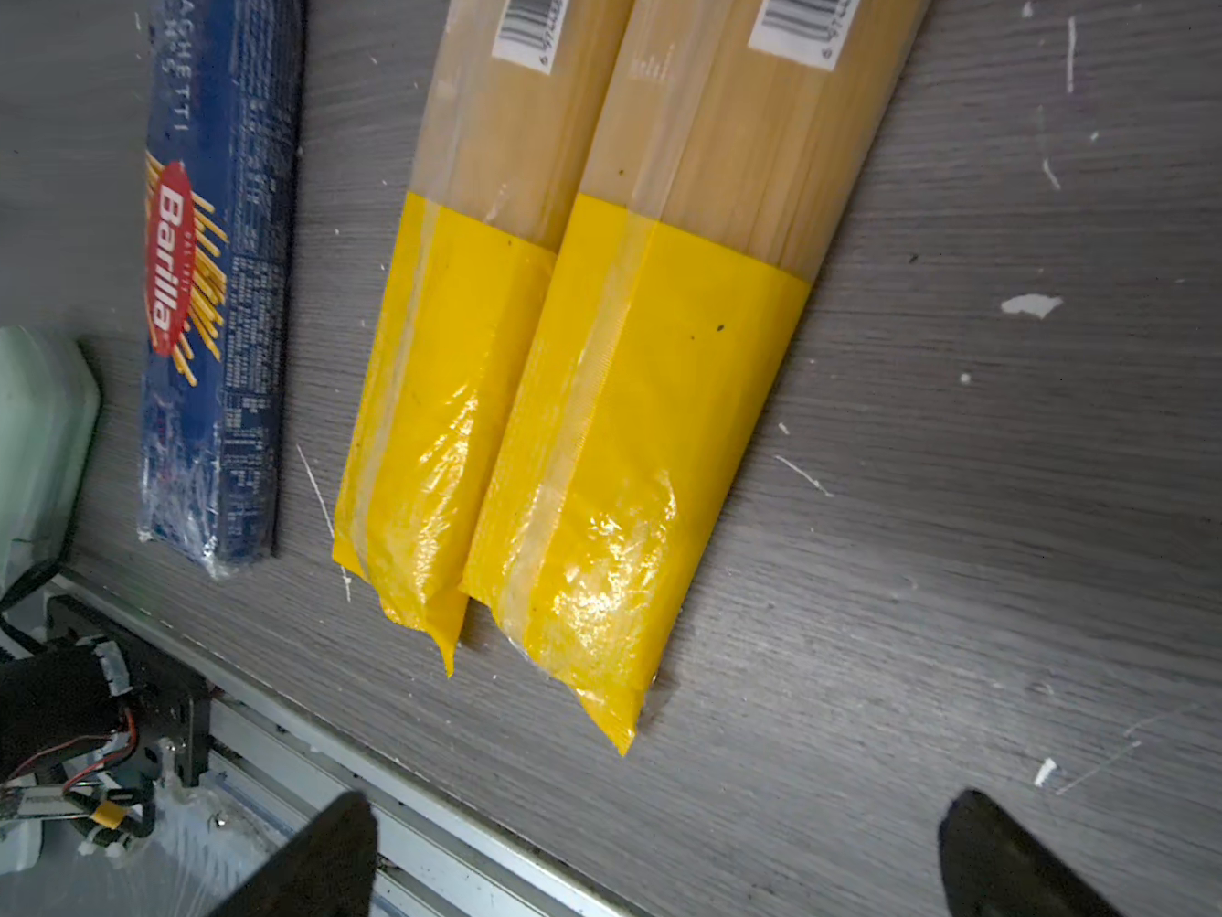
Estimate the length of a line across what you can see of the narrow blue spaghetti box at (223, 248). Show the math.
Real size ≈ 6.7 cm
Edge pixels: (145, 245), (289, 251)
Size in the image = √((289 - 145)² + (251 - 245)²) = 144 px
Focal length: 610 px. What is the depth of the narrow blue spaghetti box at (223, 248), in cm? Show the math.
Depth = focal length × real size / size in the image = 610 × 6.7 / 144 = 28.4 cm
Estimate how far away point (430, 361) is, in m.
0.224
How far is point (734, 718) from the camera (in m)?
0.204
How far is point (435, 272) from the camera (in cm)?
21.9
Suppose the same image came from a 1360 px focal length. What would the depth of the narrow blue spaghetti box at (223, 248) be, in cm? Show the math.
Depth = focal length × real size / size in the image = 1360 × 6.7 / 144 = 63.3 cm
